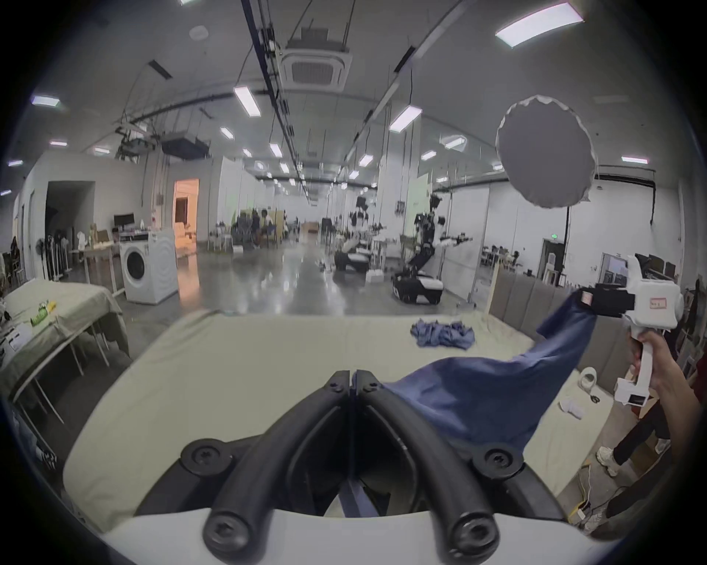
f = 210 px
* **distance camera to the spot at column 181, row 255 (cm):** 440.0
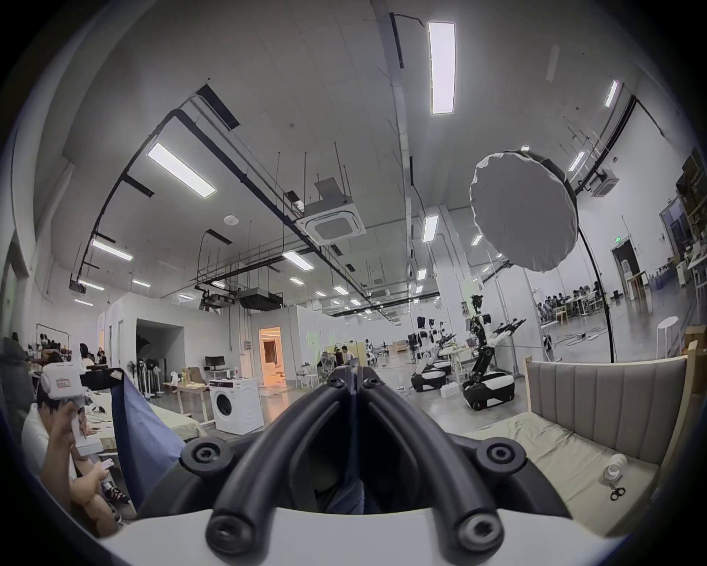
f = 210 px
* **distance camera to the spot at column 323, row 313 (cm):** 882.2
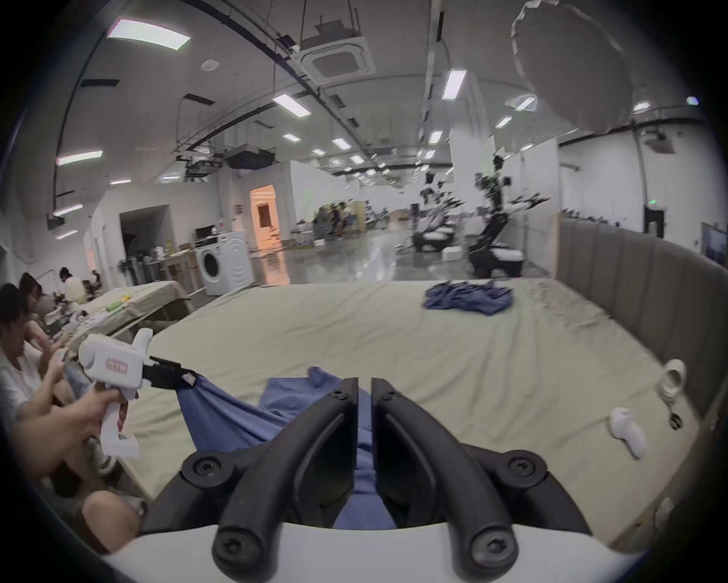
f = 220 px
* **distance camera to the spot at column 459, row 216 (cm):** 344.7
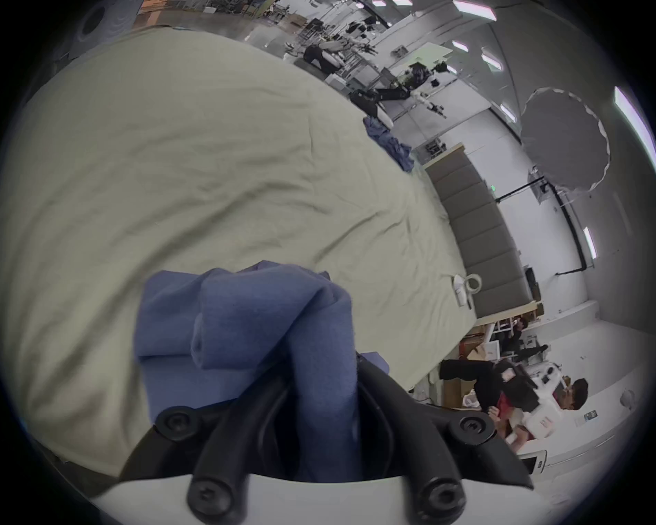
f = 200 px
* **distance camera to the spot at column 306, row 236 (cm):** 26.2
